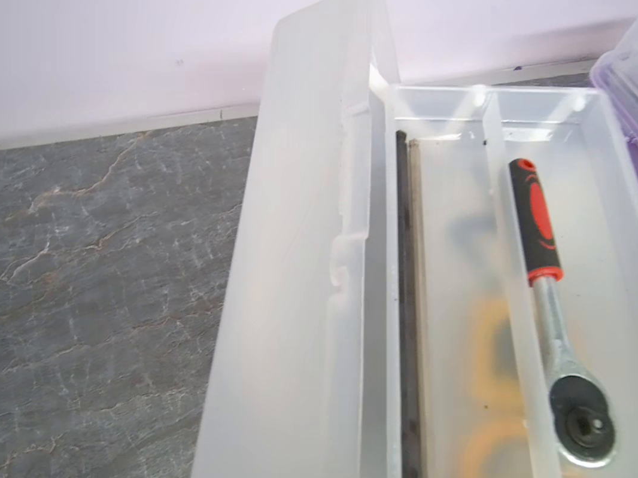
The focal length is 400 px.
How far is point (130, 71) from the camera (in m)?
0.411
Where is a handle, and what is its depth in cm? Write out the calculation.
Pixel: (540, 249)
Edges: (525, 159), (545, 276)
Apparent size = √((545 - 525)² + (276 - 159)²) = 119 px
Physical size ≈ 5.0 cm
Distance = focal length · physical size / apparent size = 400 · 5.0 / 119 = 16.8 cm
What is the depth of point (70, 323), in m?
0.341
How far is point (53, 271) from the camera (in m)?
0.362
